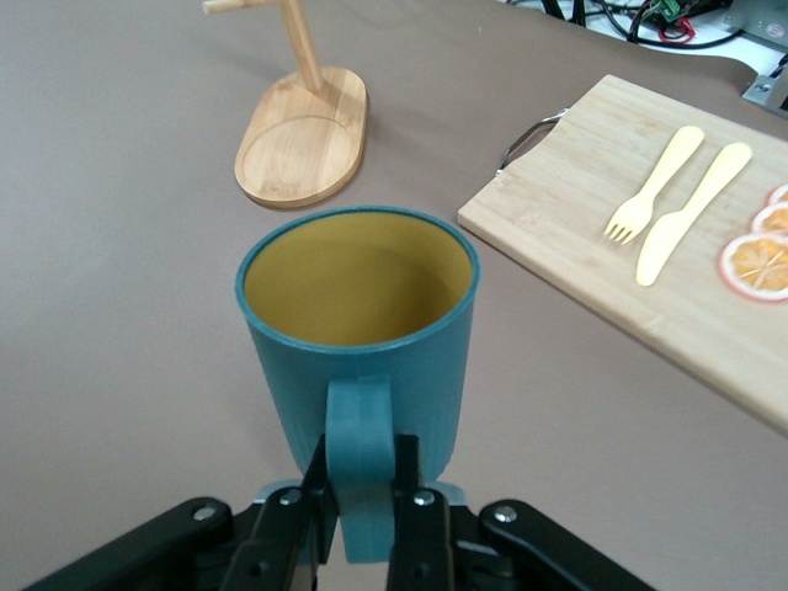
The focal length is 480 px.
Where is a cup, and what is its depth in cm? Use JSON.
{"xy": [353, 294], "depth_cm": 20.0}
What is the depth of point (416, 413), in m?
0.151
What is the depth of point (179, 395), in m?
0.392
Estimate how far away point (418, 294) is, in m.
0.191
